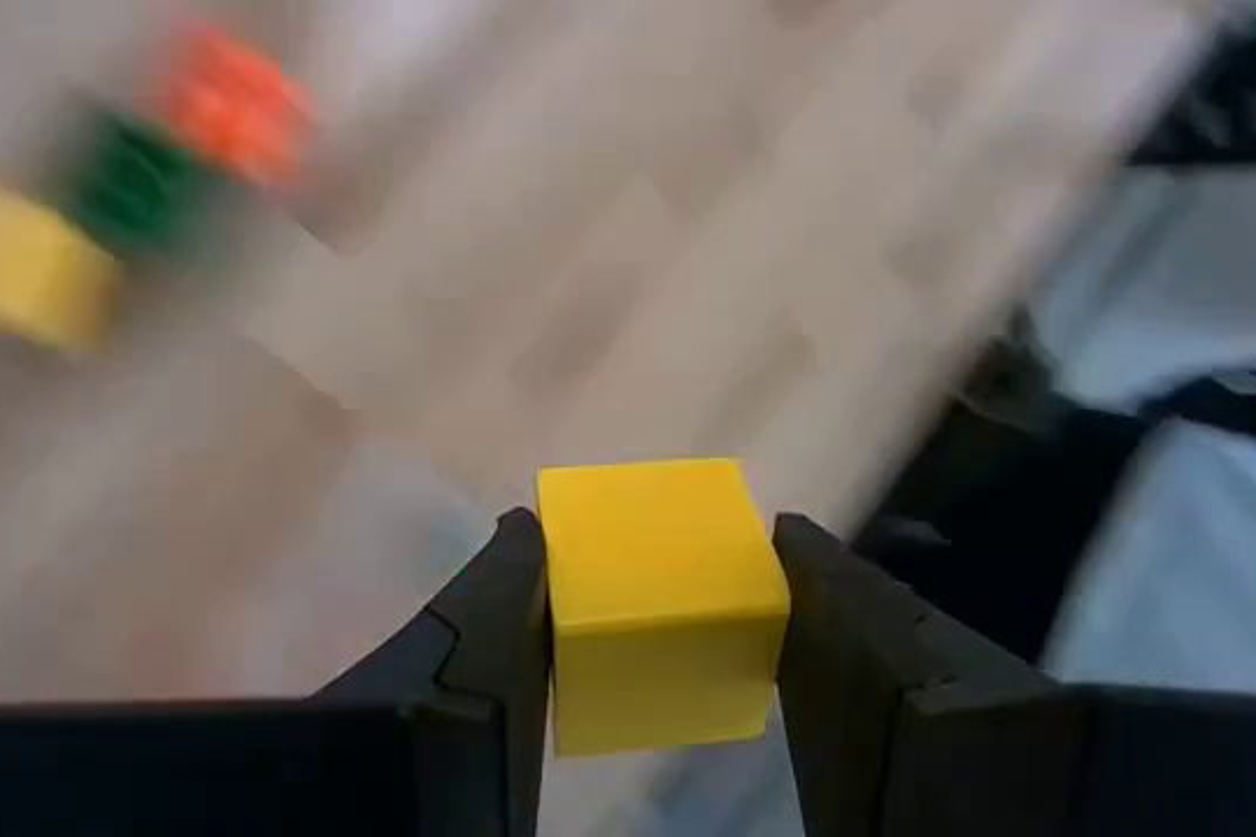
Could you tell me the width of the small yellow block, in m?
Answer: About 0.028m across.
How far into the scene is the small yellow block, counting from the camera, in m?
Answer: The depth is 0.087m.
